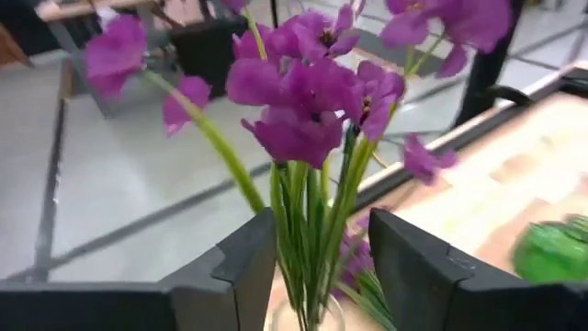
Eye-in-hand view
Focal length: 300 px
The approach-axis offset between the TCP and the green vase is 154 millimetres.
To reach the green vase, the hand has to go right.
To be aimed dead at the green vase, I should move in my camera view down.
